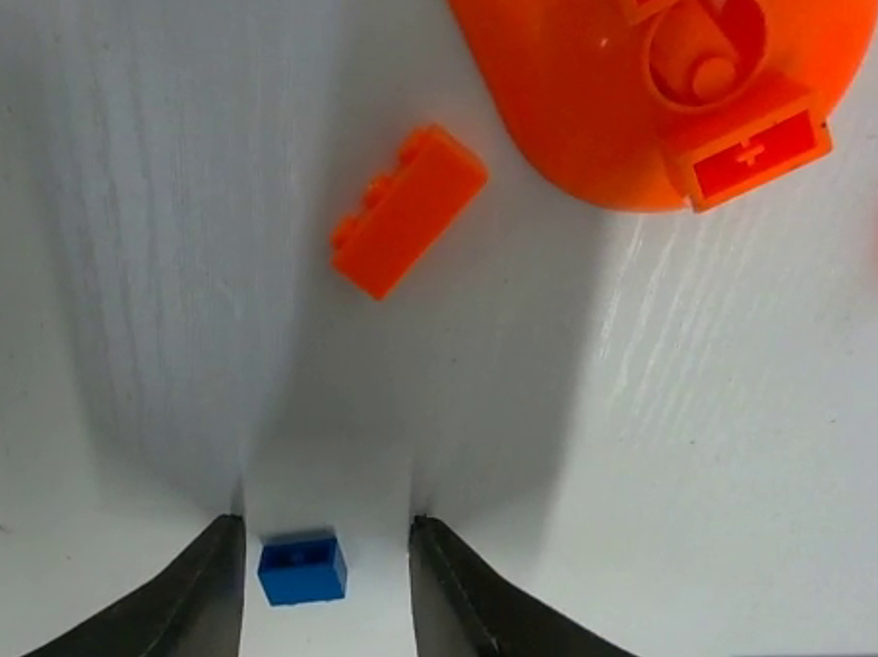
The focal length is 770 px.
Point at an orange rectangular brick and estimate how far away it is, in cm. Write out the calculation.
Position in the image: (413, 200)
Opposite edges: (351, 279), (459, 144)
Apparent size = √((459 − 351)² + (279 − 144)²) = 173 px
True size ≈ 2.4 cm
Depth = focal length × true size ÷ apparent size = 770 × 2.4 ÷ 173 = 10.7 cm
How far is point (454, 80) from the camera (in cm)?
10.2
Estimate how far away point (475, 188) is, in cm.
10.5
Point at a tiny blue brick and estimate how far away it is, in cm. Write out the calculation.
Position in the image: (301, 568)
Opposite edges: (258, 574), (346, 564)
Apparent size = √((346 − 258)² + (574 − 564)²) = 89 px
True size ≈ 1.8 cm
Depth = focal length × true size ÷ apparent size = 770 × 1.8 ÷ 89 = 15.6 cm
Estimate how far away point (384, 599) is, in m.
0.162
